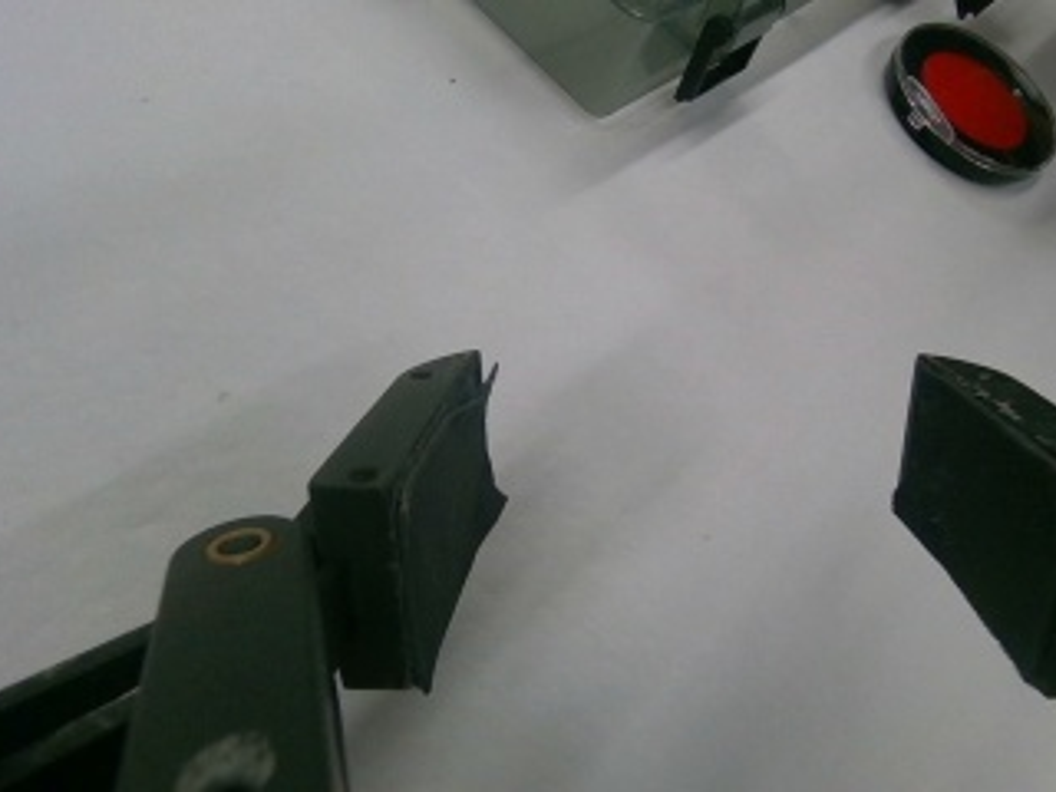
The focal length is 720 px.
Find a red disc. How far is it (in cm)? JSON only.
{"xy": [981, 107], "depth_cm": 22.9}
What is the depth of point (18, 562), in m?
0.106
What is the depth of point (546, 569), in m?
0.131
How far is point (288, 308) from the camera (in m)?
0.135
